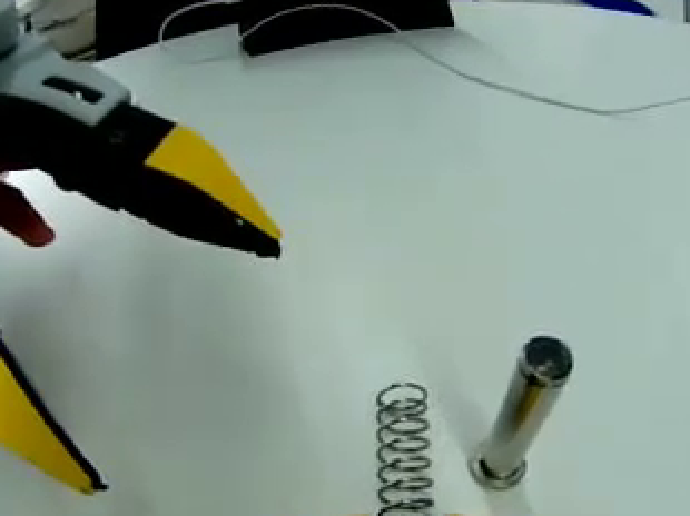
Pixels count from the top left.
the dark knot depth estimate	no dark knot in view
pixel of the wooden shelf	not in the image
more distant of point (415, 303) / the spring	point (415, 303)
metal pin pixel	(517, 412)
nearest to cam (point (112, 499)|point (377, 94))	point (112, 499)
